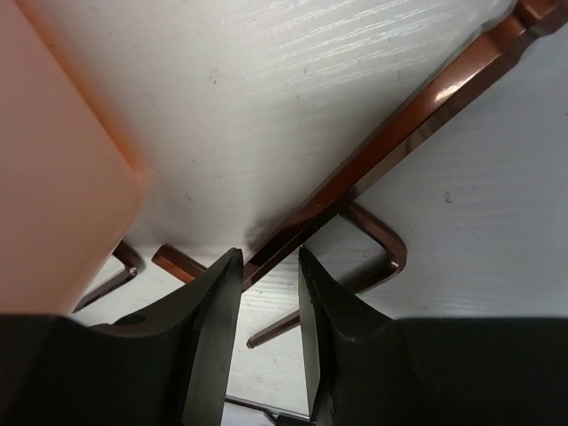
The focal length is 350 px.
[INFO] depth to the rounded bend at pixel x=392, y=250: 12.4 centimetres
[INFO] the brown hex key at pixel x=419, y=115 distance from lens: 8.5 centimetres
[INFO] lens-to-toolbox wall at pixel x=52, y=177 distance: 10.6 centimetres
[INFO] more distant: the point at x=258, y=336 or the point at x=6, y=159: The point at x=258, y=336
